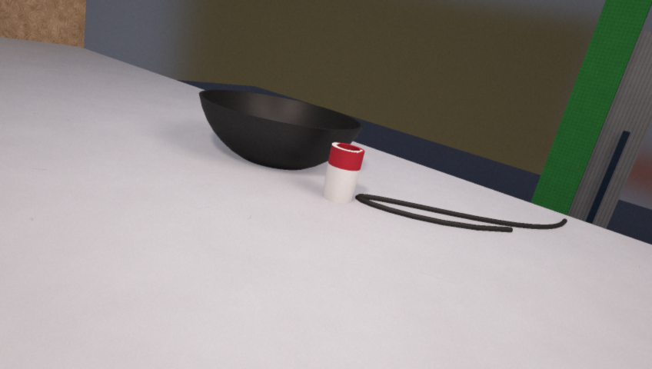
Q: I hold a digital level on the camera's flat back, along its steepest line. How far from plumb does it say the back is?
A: 17 deg
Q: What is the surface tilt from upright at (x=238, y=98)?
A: 20 deg
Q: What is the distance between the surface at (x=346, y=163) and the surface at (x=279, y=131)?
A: 7 cm
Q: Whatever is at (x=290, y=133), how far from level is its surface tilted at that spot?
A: 70 deg
